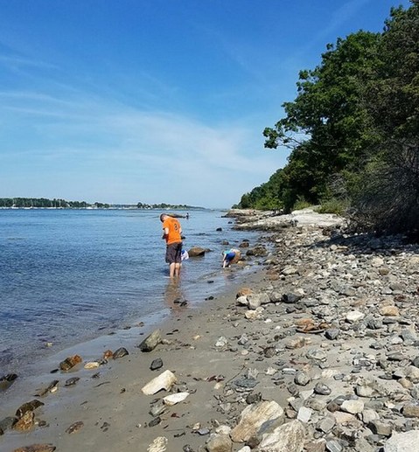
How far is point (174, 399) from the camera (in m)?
4.820
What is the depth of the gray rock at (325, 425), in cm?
358.4
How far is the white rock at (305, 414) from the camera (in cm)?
382.8
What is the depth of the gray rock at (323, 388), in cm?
428.7
